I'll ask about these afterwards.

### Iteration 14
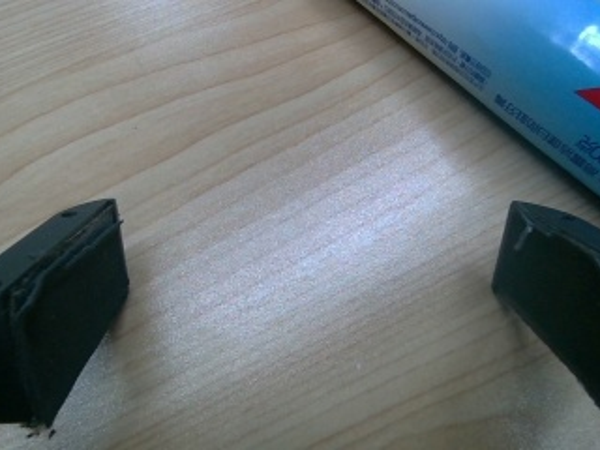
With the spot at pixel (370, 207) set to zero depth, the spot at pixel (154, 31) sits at 2cm.
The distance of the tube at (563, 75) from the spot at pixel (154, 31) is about 12cm.

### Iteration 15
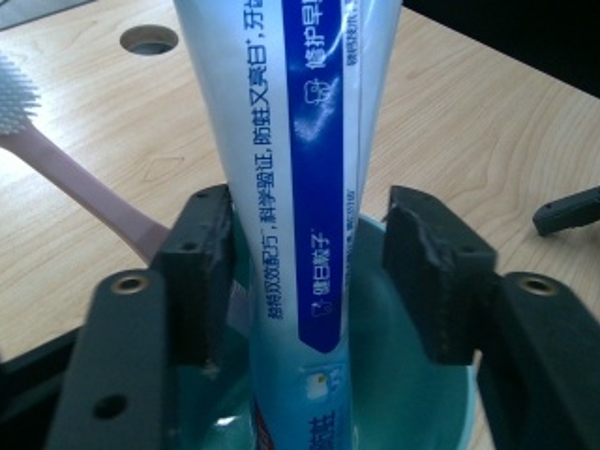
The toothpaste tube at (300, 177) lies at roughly 7cm from the camera.
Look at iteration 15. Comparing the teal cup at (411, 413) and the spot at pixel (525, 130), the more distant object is the spot at pixel (525, 130).
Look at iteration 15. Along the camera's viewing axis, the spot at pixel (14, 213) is 23cm out.
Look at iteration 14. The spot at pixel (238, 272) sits 10cm from the camera.
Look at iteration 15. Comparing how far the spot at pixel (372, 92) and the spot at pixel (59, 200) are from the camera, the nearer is the spot at pixel (372, 92).
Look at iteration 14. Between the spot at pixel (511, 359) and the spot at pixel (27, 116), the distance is 15cm.
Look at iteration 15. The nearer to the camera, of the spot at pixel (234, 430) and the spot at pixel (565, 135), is the spot at pixel (234, 430).
